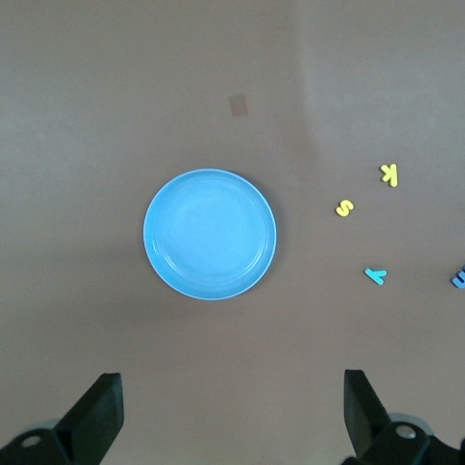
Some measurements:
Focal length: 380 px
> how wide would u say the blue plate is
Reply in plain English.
Just about 19.8 centimetres.
